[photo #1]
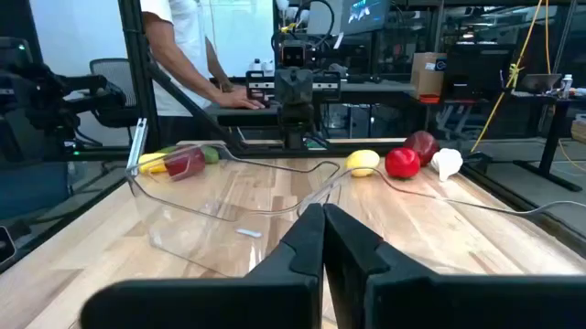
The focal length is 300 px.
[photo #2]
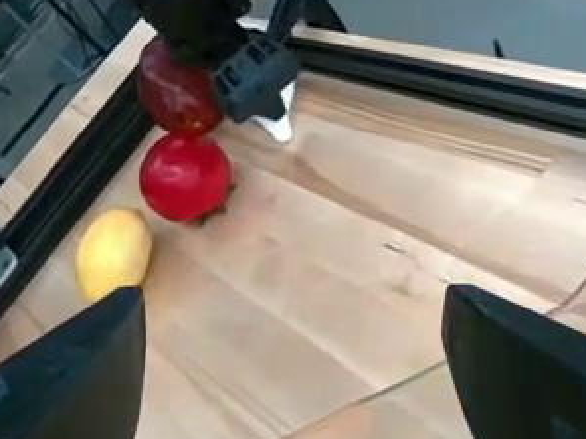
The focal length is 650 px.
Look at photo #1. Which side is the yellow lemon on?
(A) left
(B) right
A
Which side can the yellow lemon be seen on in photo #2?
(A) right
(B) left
B
